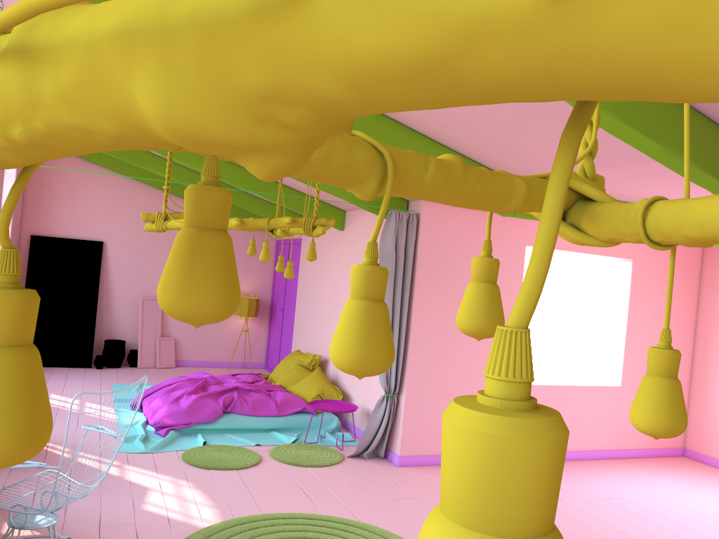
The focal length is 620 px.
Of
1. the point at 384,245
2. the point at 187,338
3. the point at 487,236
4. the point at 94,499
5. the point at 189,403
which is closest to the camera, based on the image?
the point at 487,236

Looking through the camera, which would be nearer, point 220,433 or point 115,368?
point 220,433

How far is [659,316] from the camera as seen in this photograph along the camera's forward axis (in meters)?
8.18

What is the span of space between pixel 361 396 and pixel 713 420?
4596 millimetres

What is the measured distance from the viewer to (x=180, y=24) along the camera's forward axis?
326mm

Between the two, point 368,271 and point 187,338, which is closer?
point 368,271

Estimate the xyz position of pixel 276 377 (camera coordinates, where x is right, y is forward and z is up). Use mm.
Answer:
(-1219, 9199, -1486)

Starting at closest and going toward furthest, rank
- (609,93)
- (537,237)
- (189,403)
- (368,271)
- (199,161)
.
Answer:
1. (609,93)
2. (537,237)
3. (368,271)
4. (189,403)
5. (199,161)

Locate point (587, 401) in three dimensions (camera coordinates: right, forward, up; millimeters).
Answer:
(2844, 7772, -1562)

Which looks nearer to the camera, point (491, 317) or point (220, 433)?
point (491, 317)

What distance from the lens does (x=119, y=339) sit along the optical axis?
11302mm

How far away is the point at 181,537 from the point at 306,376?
13.6ft

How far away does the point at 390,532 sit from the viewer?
4916mm

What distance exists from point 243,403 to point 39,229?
5.63m

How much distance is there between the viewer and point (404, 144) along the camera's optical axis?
4792mm

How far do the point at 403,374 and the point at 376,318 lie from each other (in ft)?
19.8

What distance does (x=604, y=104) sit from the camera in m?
2.94

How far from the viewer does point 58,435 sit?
6.78 meters

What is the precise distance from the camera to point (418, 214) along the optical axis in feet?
22.5

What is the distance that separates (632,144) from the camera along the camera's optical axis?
3.18 metres

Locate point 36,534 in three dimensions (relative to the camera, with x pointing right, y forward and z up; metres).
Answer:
(-2.29, 4.42, -1.83)

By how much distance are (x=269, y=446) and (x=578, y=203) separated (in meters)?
6.26

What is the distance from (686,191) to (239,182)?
7.58 meters
